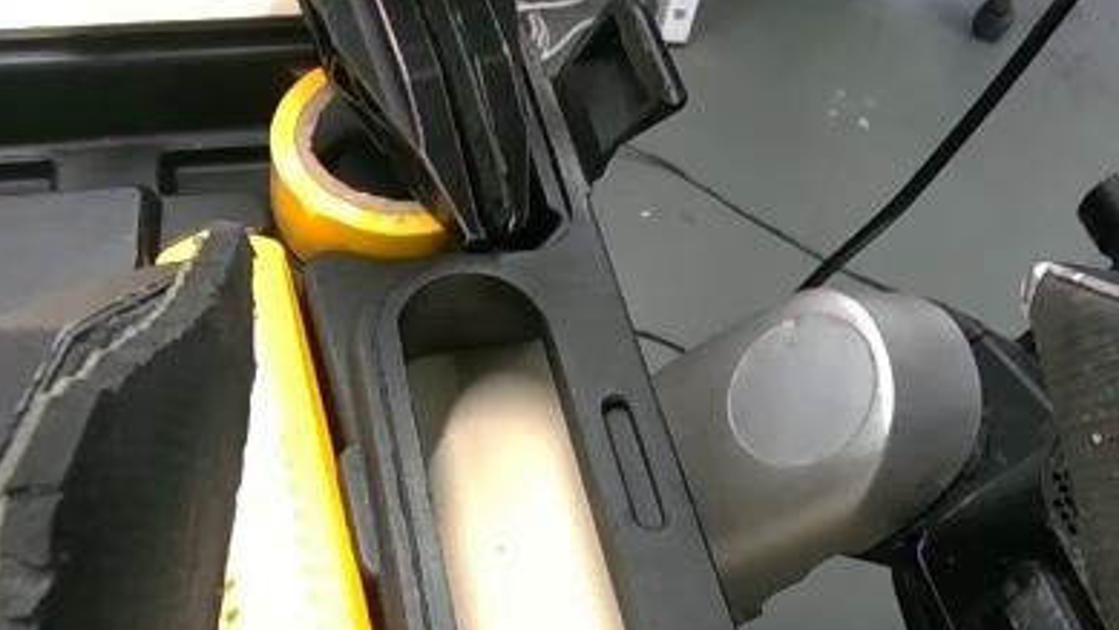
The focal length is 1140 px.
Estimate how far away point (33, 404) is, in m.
0.066
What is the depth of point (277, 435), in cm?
19.8
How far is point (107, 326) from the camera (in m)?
0.075
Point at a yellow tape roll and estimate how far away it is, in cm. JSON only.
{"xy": [323, 217], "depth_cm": 22.1}
